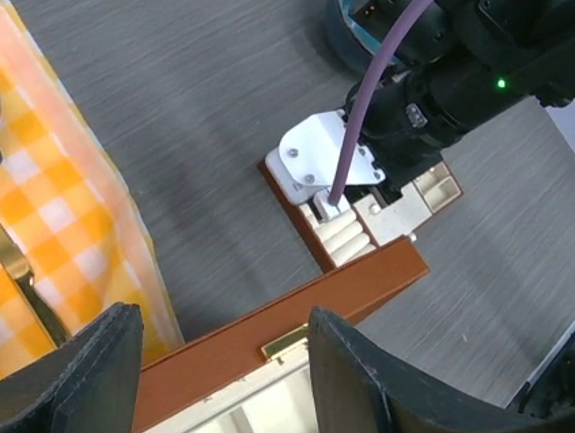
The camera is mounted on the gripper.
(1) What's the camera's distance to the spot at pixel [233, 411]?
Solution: 47.9 cm
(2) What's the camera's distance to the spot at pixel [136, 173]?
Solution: 50.6 cm
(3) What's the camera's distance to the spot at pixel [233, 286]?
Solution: 52.2 cm
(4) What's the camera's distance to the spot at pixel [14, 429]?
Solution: 5.9 cm
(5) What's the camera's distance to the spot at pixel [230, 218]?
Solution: 54.0 cm
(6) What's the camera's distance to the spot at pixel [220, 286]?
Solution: 51.6 cm
